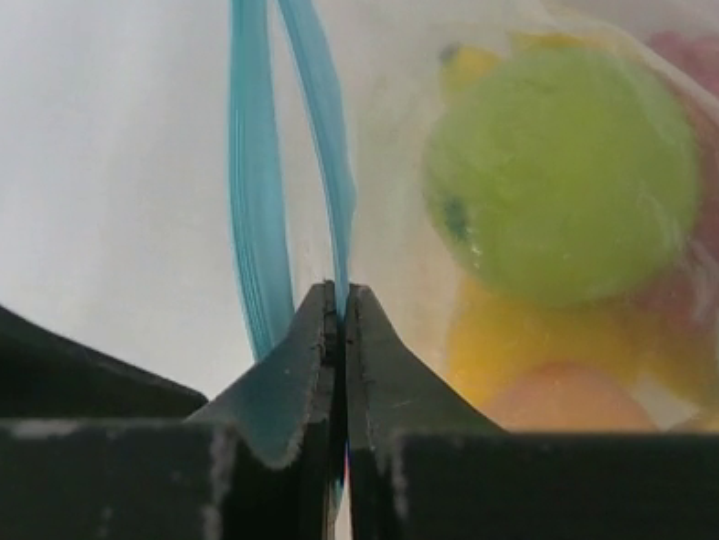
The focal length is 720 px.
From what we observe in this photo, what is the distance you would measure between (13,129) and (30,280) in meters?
0.106

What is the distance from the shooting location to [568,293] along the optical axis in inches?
8.92

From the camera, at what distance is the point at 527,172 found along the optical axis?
0.223 m

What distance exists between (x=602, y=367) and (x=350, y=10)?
215mm

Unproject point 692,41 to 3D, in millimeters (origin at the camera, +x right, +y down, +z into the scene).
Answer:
(140, -96, 295)

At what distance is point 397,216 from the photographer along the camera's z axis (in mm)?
351

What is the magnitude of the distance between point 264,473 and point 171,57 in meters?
0.417

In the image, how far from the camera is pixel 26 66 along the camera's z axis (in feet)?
1.563

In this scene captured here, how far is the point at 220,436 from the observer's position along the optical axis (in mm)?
37

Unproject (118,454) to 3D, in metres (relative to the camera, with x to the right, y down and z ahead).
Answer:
(-0.012, 0.009, 0.035)

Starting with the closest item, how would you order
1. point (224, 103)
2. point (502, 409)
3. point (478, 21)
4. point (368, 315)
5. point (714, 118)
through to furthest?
point (368, 315), point (502, 409), point (714, 118), point (478, 21), point (224, 103)

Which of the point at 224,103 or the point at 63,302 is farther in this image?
the point at 63,302

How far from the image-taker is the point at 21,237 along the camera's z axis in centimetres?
48.0

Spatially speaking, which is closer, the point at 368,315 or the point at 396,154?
the point at 368,315

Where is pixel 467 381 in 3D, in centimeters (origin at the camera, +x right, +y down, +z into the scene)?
(3.8, 3.9, 25.7)

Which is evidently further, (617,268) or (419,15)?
(419,15)

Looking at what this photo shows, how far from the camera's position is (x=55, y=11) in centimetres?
46.3

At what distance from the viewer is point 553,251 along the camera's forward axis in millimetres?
223

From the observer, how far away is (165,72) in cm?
42.3

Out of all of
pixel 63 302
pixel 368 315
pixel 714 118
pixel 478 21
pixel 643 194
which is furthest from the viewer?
pixel 63 302

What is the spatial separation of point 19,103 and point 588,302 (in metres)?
0.413

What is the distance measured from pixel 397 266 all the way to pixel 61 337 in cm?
21.5

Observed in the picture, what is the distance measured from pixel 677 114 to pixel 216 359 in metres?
0.278
